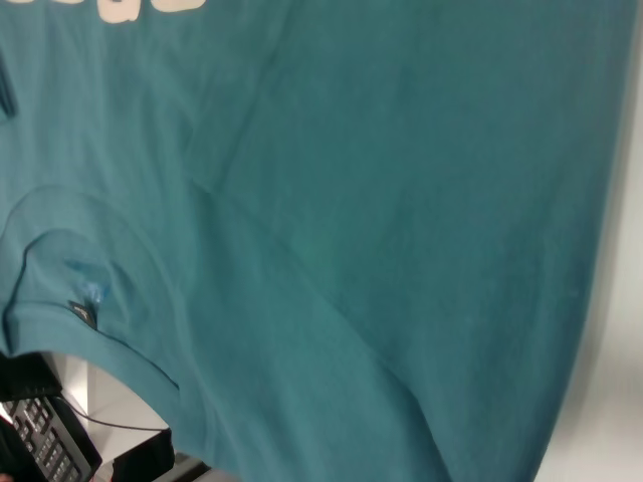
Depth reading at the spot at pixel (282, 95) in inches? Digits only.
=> 9.3
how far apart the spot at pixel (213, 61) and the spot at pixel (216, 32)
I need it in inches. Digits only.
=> 0.5
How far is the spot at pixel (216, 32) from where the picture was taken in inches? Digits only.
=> 9.6
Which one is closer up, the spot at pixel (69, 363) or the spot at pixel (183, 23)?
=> spot at pixel (183, 23)
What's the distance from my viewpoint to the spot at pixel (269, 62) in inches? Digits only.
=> 9.2
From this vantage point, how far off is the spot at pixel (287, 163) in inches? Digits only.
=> 9.6
